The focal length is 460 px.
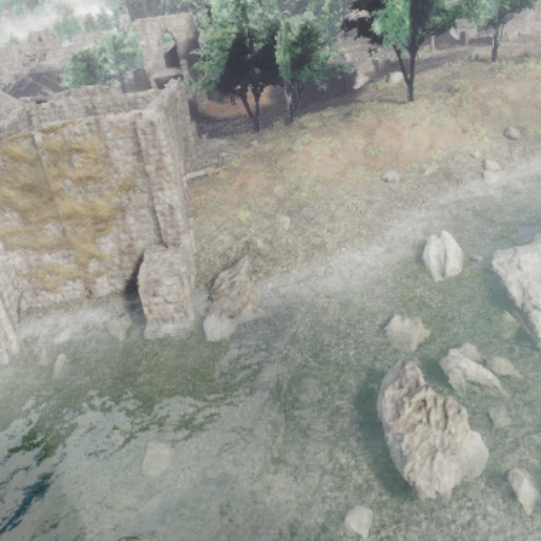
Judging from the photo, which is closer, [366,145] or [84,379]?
[84,379]

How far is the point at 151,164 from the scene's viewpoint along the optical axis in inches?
873

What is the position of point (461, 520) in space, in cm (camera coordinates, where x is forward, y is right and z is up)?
(1384, 536, -692)

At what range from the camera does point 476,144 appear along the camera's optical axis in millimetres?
32524

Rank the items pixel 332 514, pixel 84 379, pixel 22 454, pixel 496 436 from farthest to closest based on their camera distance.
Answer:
pixel 84 379
pixel 22 454
pixel 496 436
pixel 332 514

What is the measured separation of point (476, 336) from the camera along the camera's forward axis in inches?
775

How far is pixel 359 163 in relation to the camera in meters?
32.3

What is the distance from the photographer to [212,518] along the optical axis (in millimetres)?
15328

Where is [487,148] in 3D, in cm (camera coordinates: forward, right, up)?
(3224, 1543, 880)

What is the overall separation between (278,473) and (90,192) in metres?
15.8

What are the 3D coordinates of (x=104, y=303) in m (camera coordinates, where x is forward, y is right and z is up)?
(25.01, -9.12, -1.72)

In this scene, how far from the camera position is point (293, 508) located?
1503cm

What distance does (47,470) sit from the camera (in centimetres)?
1813

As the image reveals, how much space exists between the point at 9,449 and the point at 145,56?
41118 millimetres

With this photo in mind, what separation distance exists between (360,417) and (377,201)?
615 inches

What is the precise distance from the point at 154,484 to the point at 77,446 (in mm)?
4144

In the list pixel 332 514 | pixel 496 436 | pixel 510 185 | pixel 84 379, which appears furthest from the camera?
pixel 510 185

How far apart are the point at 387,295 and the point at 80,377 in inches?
592

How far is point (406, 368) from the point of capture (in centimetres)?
1709

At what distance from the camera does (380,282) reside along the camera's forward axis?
2332 centimetres

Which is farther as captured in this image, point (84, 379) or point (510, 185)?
point (510, 185)

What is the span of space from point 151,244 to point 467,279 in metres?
16.3

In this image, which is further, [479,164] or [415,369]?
[479,164]
